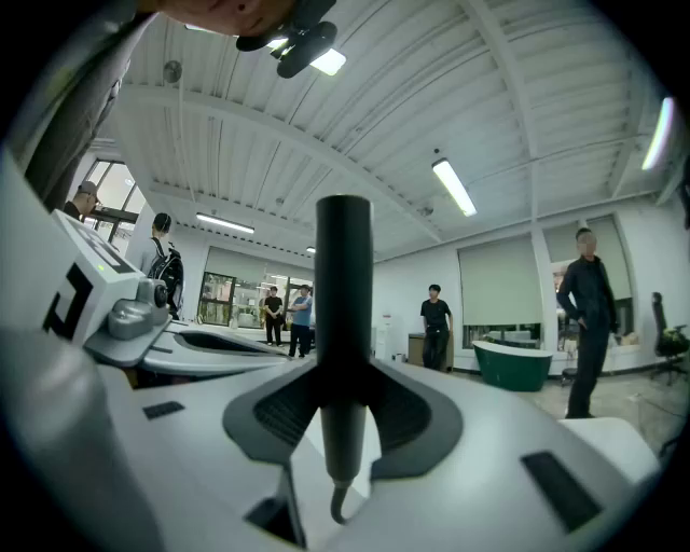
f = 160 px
shallower of point 474,309 and point 252,224 = Point 474,309.
depth diff point 300,250 - point 492,257 = 2.1m.
which farther point 446,326 or point 261,322 = Point 261,322.
point 457,363 camera depth = 2.5m.
